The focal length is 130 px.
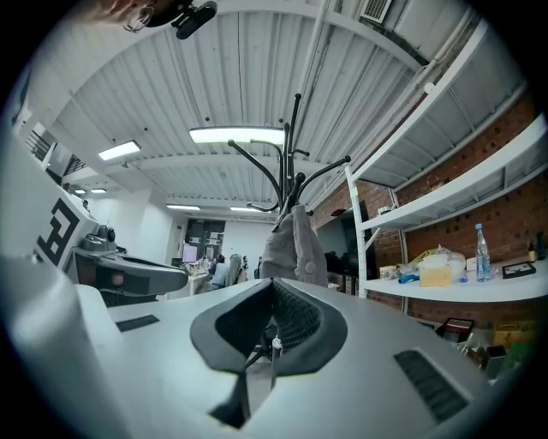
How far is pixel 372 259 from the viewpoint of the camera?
86.9cm

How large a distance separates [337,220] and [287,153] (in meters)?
1.37

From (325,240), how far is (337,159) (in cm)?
147.5

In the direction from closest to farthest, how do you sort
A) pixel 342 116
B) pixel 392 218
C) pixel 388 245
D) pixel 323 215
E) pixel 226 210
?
pixel 392 218 < pixel 388 245 < pixel 342 116 < pixel 323 215 < pixel 226 210

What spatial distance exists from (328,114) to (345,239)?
158.1 cm

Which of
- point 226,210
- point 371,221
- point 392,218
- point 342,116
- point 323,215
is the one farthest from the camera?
point 226,210

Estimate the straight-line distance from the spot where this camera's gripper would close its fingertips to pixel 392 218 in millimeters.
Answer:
845

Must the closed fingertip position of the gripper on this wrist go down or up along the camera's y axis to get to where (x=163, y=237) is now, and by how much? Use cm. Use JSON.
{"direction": "down", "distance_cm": 66.6}

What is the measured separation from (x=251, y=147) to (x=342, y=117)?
143.6 cm

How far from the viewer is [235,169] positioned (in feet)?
8.38

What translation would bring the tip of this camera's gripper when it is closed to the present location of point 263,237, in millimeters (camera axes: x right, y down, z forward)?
(-384, 698, 4574)

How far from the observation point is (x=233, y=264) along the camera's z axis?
225.8 centimetres

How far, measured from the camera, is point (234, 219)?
4.62 meters

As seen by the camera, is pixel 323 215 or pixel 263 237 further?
pixel 263 237

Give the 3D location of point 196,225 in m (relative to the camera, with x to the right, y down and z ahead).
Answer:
(-3.132, 0.379, 4.771)

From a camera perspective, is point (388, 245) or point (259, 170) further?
point (259, 170)

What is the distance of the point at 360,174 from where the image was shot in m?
0.88

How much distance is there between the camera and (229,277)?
2146 mm

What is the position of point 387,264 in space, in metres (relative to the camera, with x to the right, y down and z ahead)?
(1.248, 0.528, 1.105)

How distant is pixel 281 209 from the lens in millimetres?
366

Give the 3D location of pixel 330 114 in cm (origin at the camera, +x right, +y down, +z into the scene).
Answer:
(73.4, -131.5, 133.2)

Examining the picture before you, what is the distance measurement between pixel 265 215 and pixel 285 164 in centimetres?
396.6

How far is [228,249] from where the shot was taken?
177.09 inches

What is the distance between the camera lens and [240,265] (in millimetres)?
2314

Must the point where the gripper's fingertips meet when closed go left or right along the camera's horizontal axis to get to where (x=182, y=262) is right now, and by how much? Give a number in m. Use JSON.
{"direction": "left", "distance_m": 1.708}

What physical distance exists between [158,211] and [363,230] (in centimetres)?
516.7

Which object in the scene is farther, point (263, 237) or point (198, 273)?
point (263, 237)
